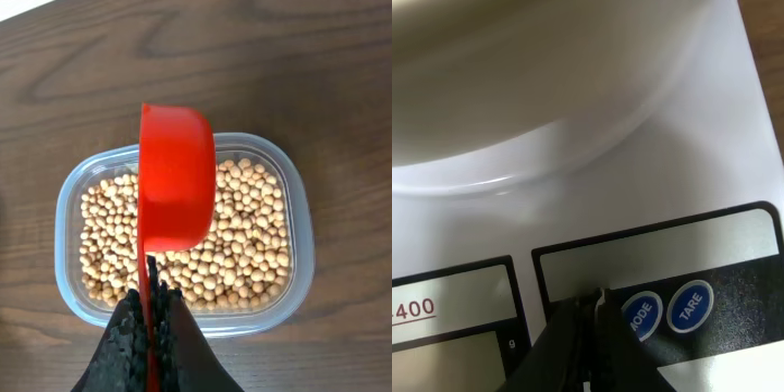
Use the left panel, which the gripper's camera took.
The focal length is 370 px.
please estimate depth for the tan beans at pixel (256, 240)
228 mm

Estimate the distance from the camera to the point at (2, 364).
308 mm

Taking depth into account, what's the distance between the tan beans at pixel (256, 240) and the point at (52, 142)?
223 mm

